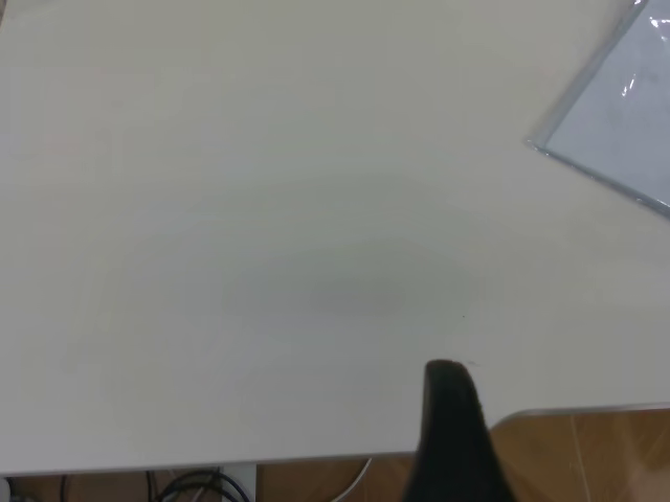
closest between point (496, 105) and point (21, 362): Point (21, 362).
farther from lens, point (477, 311) or point (20, 33): Point (20, 33).
depth of the bag at pixel (628, 116): 540 mm.
camera proximity point (9, 39) vs point (519, 258): Point (519, 258).
depth to point (525, 266): 486 mm.
3D distance between point (20, 33) and the bag at pixel (628, 116): 532 mm.
